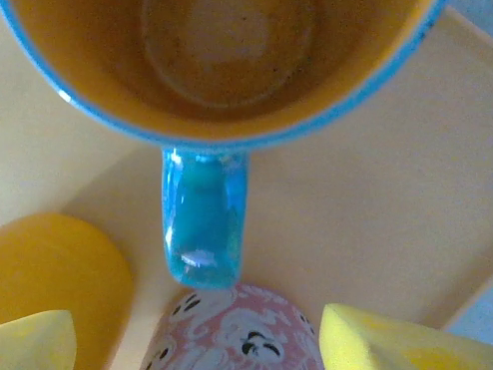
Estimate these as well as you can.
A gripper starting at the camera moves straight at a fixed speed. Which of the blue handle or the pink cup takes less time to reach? the blue handle
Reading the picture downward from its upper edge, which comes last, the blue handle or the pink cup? the pink cup
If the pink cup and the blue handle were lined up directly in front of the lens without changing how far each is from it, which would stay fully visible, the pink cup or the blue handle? the blue handle
